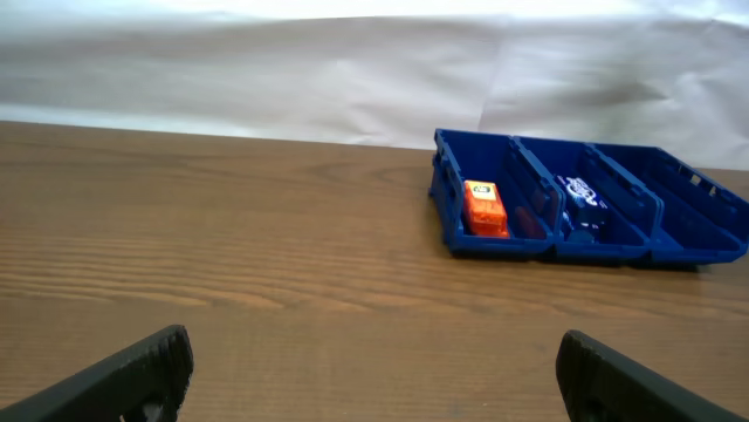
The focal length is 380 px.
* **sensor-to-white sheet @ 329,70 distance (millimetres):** 562
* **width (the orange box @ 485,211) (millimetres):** 42
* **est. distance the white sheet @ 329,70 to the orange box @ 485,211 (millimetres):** 322
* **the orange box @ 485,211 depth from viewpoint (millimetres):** 393
